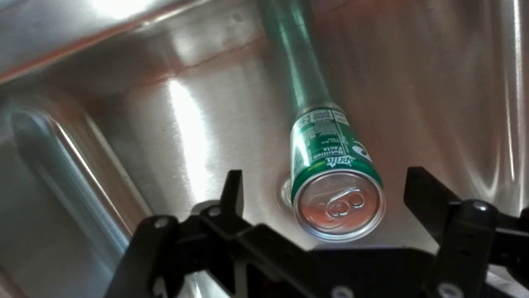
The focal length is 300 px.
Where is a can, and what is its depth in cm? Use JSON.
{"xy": [339, 200], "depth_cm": 16.9}
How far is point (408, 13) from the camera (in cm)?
21.5
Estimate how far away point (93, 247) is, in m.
0.261
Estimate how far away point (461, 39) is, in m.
0.219
